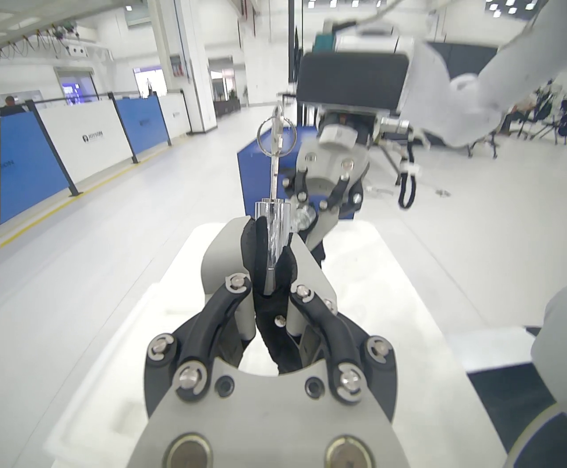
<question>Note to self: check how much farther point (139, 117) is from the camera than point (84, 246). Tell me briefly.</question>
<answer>Around 2109 millimetres deeper.</answer>
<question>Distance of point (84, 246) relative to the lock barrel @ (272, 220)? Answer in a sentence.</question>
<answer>It's about 2291 millimetres.</answer>
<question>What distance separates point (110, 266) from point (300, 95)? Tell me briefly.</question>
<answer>~1850 millimetres</answer>
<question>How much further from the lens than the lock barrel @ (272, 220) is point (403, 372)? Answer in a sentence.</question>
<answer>It's 202 millimetres deeper.</answer>
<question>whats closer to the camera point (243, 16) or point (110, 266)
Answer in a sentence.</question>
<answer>Point (110, 266) is closer.</answer>
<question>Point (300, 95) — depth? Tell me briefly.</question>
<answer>Looks like 153 millimetres.</answer>
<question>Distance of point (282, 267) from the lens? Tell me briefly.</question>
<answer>113 millimetres.</answer>
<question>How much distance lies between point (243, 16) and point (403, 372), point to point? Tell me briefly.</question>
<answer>Roughly 8158 millimetres in a straight line.</answer>
